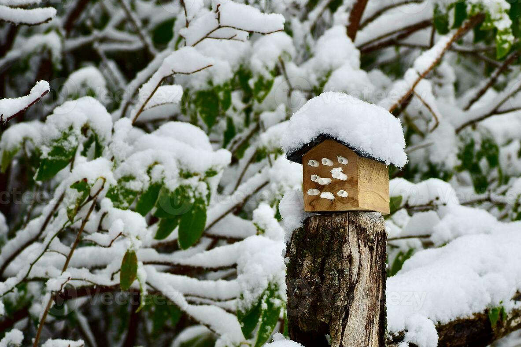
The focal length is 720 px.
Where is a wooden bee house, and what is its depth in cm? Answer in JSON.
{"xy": [341, 179], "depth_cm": 93.4}
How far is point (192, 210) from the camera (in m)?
1.179
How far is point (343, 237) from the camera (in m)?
0.930
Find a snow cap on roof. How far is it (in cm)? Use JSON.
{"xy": [347, 128], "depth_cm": 92.4}
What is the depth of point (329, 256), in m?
0.928
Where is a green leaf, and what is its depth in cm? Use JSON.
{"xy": [269, 315], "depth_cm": 114.9}
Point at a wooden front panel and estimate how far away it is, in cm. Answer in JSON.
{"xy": [334, 183], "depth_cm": 94.0}
